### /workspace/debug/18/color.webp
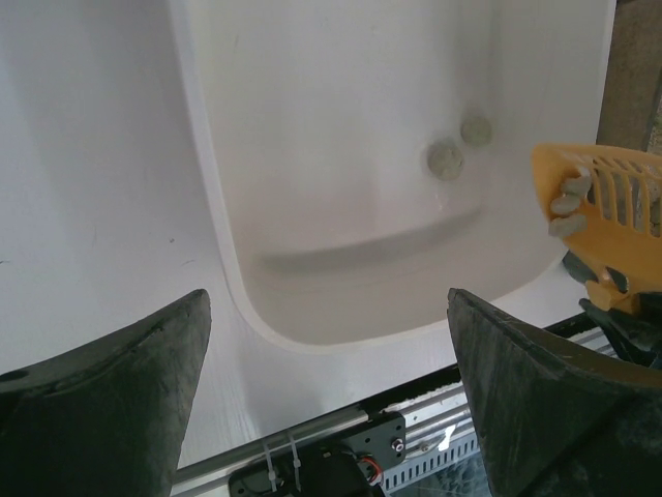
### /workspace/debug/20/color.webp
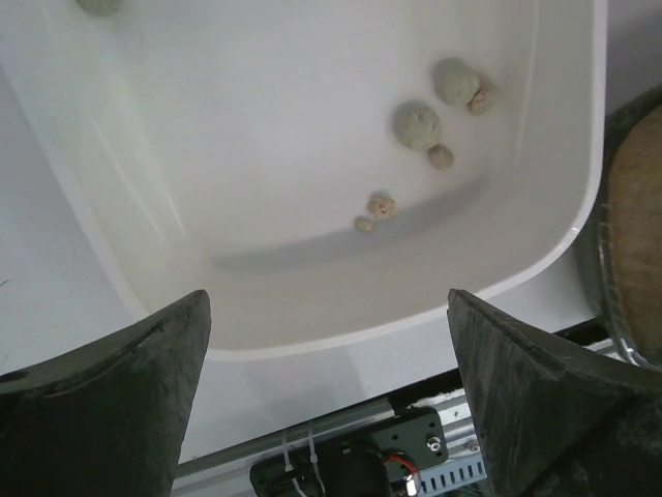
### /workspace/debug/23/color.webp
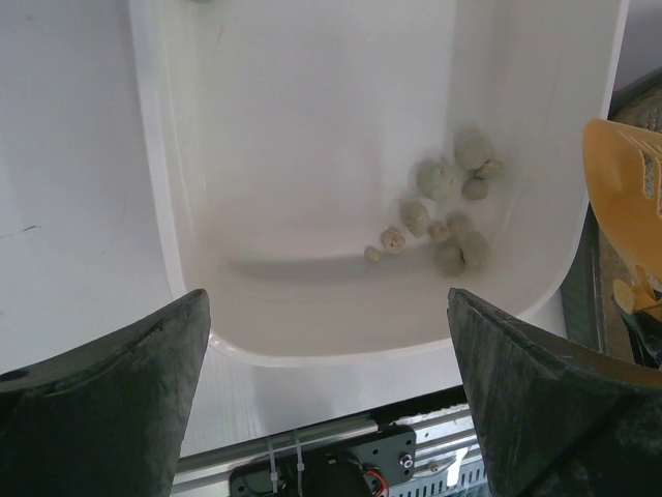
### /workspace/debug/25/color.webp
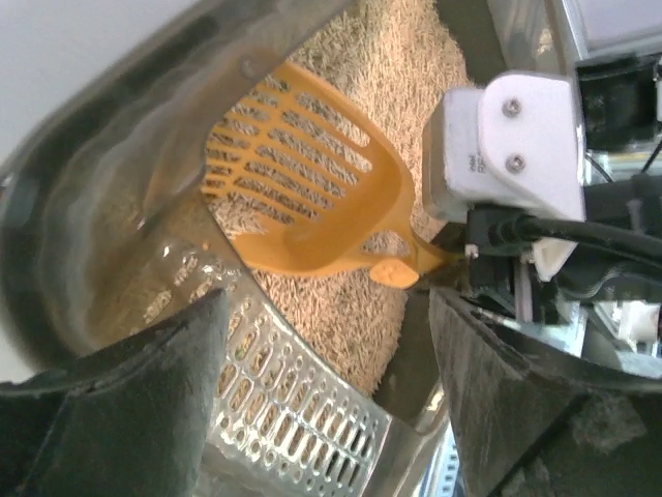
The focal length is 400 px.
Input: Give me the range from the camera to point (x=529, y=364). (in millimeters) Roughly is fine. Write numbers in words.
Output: seventy-nine millimetres
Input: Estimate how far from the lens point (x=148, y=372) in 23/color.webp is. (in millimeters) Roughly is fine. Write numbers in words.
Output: one hundred millimetres
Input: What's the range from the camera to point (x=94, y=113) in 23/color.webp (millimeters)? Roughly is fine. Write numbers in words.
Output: two hundred seventy-three millimetres
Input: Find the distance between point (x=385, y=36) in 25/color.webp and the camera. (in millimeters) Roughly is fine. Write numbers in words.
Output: two hundred seventy-five millimetres
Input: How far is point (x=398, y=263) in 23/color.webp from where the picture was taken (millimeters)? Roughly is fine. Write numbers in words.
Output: three hundred eighty-three millimetres
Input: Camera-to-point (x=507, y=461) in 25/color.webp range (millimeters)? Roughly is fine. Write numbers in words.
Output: eighty-three millimetres
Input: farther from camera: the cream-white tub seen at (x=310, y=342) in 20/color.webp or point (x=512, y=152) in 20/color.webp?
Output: point (x=512, y=152) in 20/color.webp
